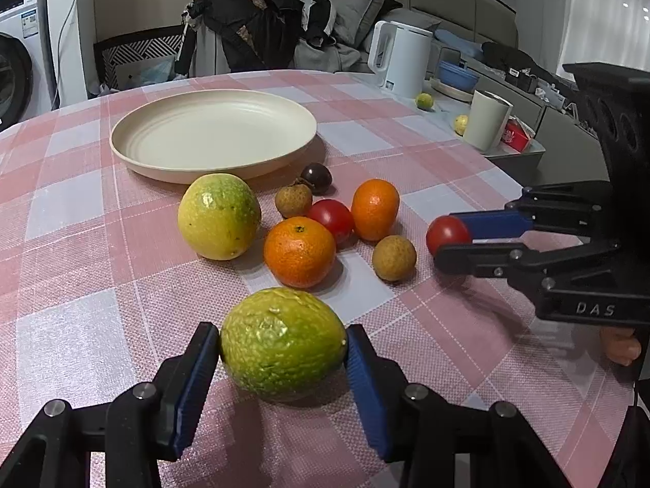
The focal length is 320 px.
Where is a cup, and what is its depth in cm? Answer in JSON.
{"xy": [488, 115], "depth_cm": 49.4}
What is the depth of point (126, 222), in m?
0.21
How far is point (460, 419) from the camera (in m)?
0.06
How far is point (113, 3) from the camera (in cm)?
107.5
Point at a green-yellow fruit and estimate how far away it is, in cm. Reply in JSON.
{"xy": [281, 339], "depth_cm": 10.1}
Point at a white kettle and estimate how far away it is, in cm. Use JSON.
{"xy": [400, 69], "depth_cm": 73.3}
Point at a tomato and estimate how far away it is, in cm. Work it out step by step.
Position in the image: (329, 213)
Edges: (316, 202), (350, 233)
Apparent span = sqrt((350 - 316)^2 + (233 - 202)^2) = 46 px
Real span ≈ 2.9 cm
Depth = focal length * real span / apparent span = 320 * 2.9 / 46 = 20.2 cm
